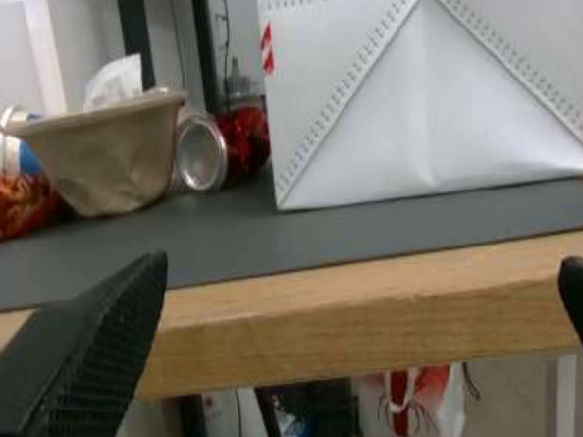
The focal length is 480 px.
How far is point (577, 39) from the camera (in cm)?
25.5
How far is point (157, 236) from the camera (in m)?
0.30
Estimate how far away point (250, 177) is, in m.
0.49
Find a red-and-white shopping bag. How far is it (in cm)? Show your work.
Pixel: (408, 408)
Opposite edges: (360, 419), (463, 410)
Size in pixels = √((463 - 360)² + (419 - 410)²) = 103 px
Physical size ≈ 30.1 cm
Distance = focal length · physical size / size in pixels = 480 · 30.1 / 103 = 140.3 cm
